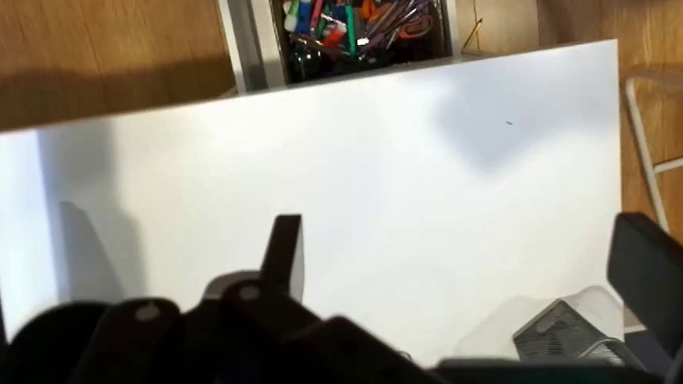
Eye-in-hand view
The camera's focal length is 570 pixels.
- Depth estimate for the cup at <558, 334>, please. Measure in m. Reply in plain English.
- It's roughly 0.587 m from the lens.
- Tell me the distance between the camera and the surface at <438, 229>. Measure in m. Reply in plain English.
- 0.571 m or so.
- Is the surface at <398, 326> farther from the camera than the surface at <668, 26>? Return a boolean.
- false
- Which is more close to camera, the surface at <173, 92> or the surface at <264, 226>? Reply in plain English.
- The surface at <264, 226>, it seems.
